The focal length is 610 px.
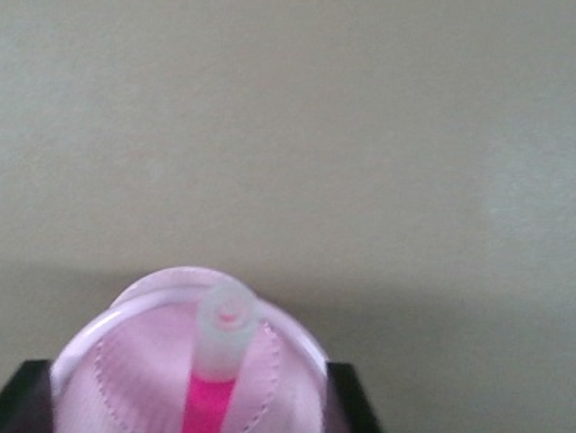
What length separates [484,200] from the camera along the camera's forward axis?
287mm

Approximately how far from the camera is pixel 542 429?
29.2cm

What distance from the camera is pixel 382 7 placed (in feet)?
0.911

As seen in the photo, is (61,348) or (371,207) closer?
(61,348)

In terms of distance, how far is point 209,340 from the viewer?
16.0 centimetres

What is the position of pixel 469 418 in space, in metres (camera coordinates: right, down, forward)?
(0.081, 0.091, 0.286)

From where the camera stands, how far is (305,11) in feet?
0.892

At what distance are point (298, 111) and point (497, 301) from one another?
126 millimetres

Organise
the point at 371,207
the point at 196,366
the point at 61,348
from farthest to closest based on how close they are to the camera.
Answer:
the point at 371,207 → the point at 61,348 → the point at 196,366

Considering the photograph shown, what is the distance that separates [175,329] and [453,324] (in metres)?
0.126

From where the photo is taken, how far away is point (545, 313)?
11.50 inches

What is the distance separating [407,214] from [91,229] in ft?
0.464

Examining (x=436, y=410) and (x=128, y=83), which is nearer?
(x=128, y=83)

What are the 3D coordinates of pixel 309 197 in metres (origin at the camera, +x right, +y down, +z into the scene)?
(0.009, -0.009, 0.273)

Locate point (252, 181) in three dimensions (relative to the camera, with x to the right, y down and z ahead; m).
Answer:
(-0.016, -0.016, 0.269)

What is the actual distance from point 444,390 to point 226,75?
0.172 meters

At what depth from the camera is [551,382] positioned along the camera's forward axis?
0.293m

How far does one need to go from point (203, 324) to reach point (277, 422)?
10.1cm

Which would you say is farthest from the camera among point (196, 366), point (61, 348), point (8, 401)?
point (61, 348)

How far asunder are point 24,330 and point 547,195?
24.4cm

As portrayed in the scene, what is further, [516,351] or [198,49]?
[516,351]

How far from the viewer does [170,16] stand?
26.2 centimetres

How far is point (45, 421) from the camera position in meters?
0.148
